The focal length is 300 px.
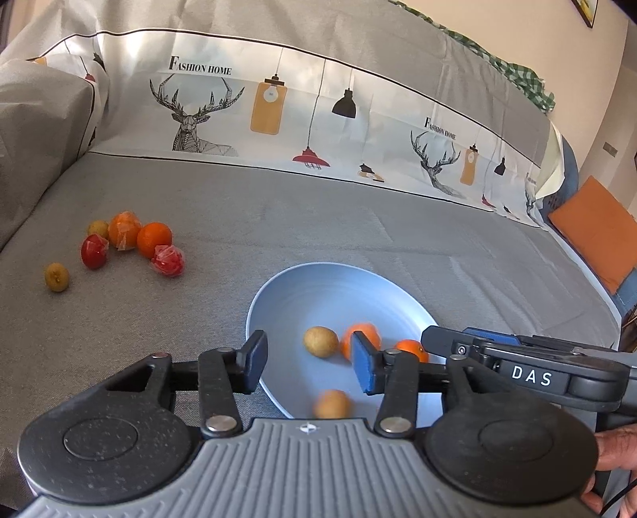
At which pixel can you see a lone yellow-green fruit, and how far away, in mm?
[57, 276], 194 mm

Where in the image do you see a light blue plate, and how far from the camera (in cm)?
[319,291], 30.5 cm

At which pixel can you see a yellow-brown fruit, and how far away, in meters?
[321,341], 0.241 meters

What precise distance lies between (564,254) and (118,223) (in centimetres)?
129.0

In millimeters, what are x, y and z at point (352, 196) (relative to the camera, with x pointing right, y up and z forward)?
(74, 125, 523)

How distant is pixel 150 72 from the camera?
417mm

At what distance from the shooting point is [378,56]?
1.793 ft

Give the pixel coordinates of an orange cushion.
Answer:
(597, 235)

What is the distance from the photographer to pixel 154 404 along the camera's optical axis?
0.06m

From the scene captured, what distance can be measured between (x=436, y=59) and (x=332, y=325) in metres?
0.73

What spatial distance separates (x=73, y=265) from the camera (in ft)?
0.75

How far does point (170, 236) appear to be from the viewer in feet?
0.90

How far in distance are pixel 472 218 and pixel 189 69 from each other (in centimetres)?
72.4

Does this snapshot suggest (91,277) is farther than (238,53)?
No

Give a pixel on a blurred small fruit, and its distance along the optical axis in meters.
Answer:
(331, 403), 0.204 meters

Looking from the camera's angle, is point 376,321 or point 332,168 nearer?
point 376,321

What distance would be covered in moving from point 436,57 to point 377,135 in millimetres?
295

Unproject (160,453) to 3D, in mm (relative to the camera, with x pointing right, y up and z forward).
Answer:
(-31, -38, 46)

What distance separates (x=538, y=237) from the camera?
807 millimetres

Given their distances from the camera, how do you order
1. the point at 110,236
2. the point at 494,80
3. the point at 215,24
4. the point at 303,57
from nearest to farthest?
1. the point at 110,236
2. the point at 215,24
3. the point at 303,57
4. the point at 494,80

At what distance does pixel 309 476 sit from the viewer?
1.82 inches

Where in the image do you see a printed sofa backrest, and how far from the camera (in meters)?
[279, 112], 0.552 meters

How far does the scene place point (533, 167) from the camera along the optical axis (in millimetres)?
901
